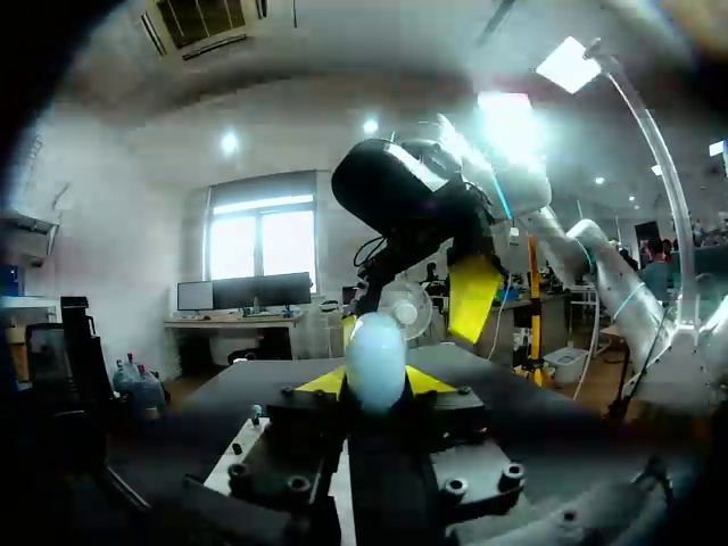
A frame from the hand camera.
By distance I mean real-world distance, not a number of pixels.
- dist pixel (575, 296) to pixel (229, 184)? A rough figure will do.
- 4.3 m
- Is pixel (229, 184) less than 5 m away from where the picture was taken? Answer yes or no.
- Yes
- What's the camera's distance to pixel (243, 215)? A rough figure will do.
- 2.7 m
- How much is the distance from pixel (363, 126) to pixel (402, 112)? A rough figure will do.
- 0.4 m
